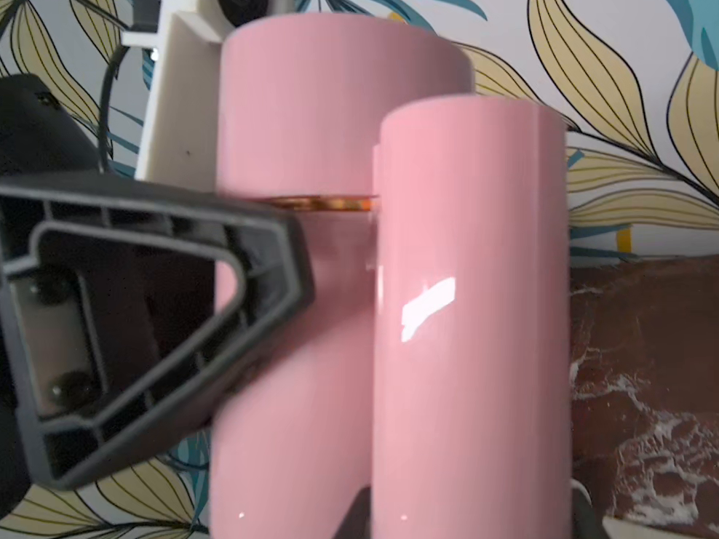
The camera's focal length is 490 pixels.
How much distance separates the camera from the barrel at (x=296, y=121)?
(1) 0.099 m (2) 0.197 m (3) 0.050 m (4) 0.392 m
1
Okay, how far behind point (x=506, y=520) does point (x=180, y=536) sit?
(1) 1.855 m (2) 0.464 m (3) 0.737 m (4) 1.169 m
3
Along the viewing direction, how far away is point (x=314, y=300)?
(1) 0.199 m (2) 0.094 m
2
